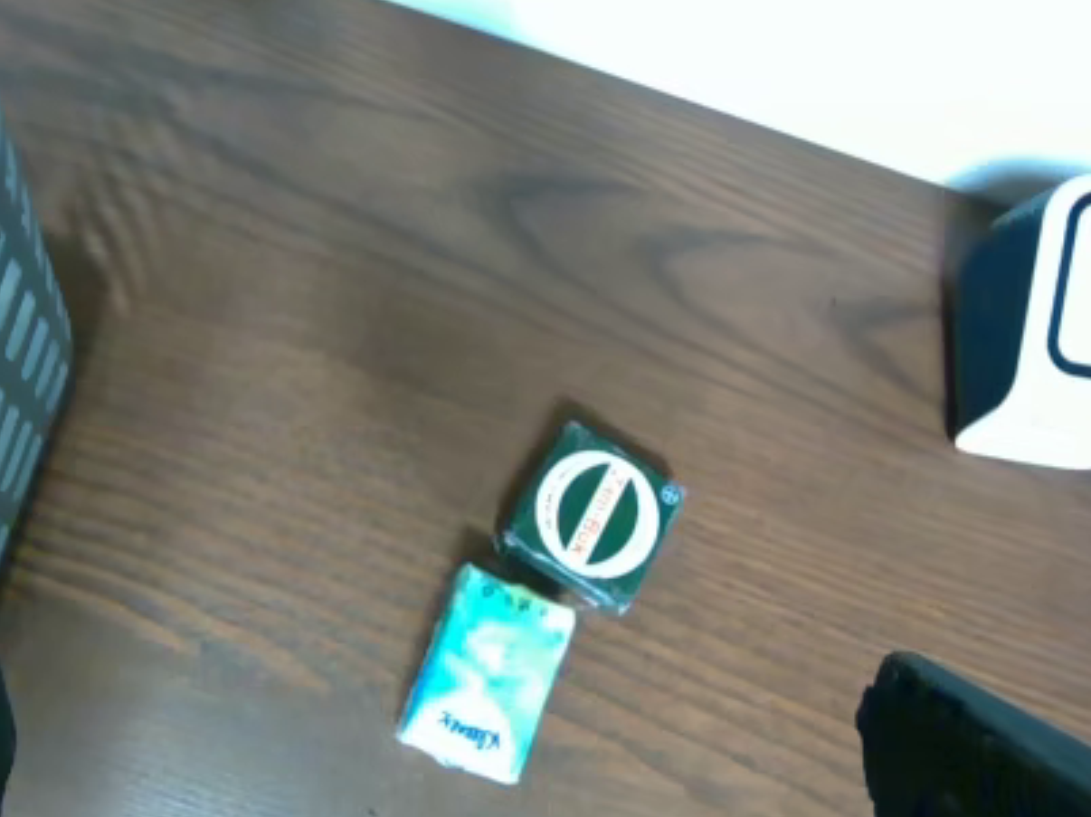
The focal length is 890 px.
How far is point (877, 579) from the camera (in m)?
0.42
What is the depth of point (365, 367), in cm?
42.1
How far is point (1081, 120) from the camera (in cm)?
42.8
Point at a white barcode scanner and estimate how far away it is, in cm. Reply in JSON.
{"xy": [1084, 289], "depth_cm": 39.3}
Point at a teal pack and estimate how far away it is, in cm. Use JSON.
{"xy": [481, 693], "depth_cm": 35.2}
